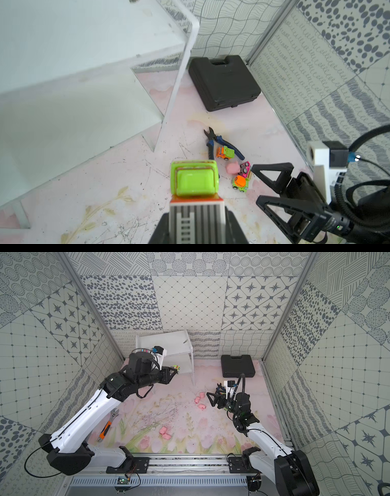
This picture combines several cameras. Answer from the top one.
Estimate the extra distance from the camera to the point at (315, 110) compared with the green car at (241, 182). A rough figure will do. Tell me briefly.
17cm.
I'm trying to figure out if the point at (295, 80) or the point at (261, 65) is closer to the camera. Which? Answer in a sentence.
The point at (295, 80) is closest.
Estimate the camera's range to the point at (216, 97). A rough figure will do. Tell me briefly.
57cm from the camera.
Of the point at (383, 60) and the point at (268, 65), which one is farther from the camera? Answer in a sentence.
The point at (268, 65) is further.
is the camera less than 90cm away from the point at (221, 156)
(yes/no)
Yes
